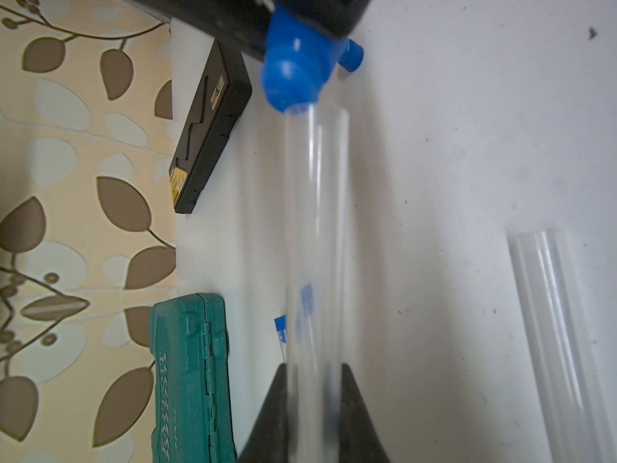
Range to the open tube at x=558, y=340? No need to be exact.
around 10 centimetres
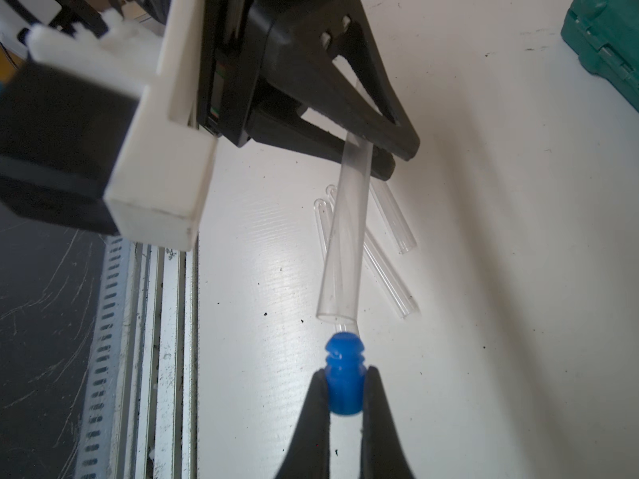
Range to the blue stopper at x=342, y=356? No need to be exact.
around 8 centimetres
